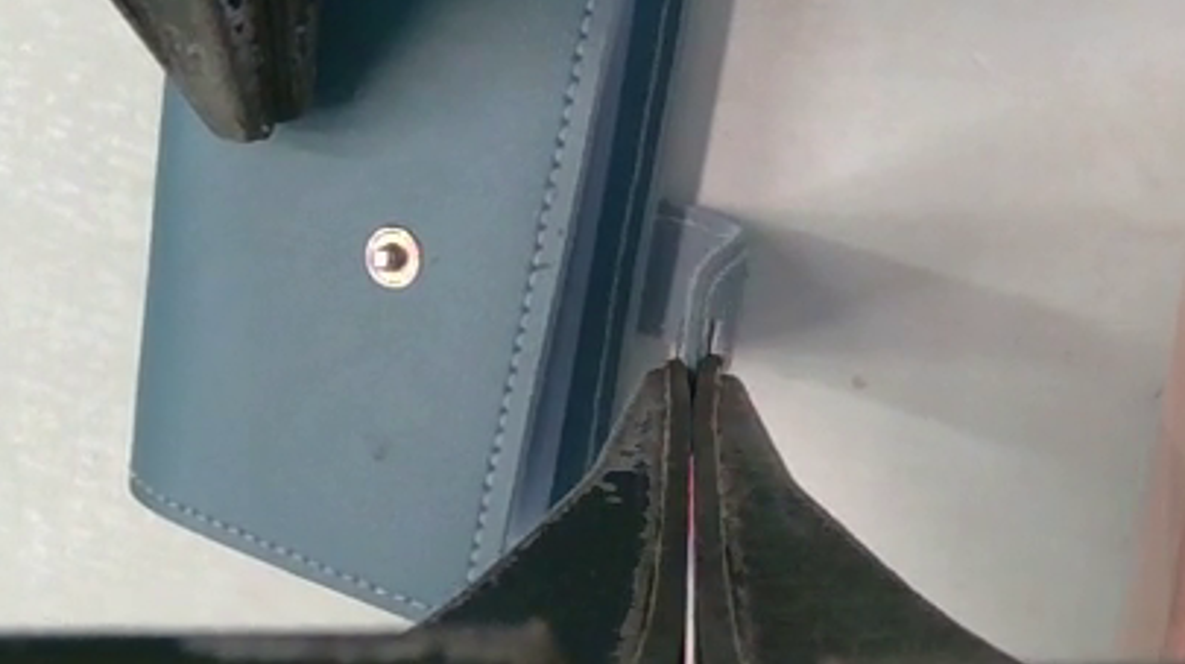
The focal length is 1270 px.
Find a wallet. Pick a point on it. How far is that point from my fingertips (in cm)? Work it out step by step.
Where the fingertips would meet: pixel (690, 398), depth ≈ 14.9 cm
Wallet: pixel (422, 261), depth ≈ 17.9 cm
Ahead = object depth - fingertip depth = 17.9 - 14.9 = 3.0 cm
Right of the fingertips ≈ -3.8 cm
Down from the fingertips ≈ -1.6 cm
Distance = √(ahead² + right² + down²) = √(3.0² + (-3.8)² + (-1.6)²) = 5.1 cm
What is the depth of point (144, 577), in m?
0.23
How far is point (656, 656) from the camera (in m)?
0.07
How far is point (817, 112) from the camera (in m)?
0.18
